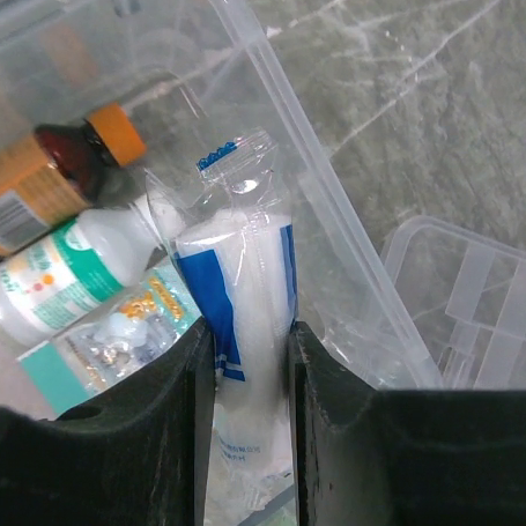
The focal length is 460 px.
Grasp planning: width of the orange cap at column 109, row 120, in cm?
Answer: 1.6 centimeters
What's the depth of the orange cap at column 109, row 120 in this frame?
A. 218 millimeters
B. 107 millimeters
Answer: A
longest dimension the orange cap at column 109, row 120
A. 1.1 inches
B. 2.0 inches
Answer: A
